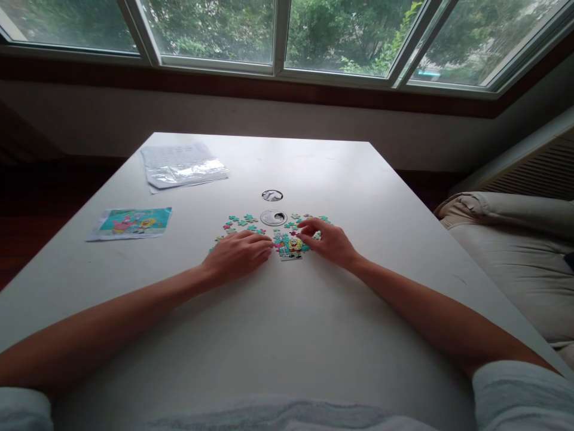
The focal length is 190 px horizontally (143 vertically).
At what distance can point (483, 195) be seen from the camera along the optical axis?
3.634ft

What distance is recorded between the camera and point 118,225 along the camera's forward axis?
0.421 m

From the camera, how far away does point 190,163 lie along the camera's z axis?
59.7 centimetres

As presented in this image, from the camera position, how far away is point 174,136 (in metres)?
0.729

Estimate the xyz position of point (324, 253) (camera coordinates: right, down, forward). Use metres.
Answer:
(0.069, 0.092, 0.345)

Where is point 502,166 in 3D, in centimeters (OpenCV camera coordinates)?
(173.4, -52.6, 154.0)

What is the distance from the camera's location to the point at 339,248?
1.104 ft

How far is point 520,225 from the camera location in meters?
1.061

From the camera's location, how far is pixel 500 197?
3.501ft

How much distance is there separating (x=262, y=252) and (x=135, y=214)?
35.0 centimetres

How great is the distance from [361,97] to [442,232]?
5.065ft

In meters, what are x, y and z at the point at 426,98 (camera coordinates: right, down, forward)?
(1.027, -1.144, 1.393)

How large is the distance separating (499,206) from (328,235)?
1.283 m

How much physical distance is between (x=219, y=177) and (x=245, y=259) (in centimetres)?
38.5

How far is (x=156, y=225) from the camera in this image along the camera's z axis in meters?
0.431

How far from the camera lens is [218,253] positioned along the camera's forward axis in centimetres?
31.5
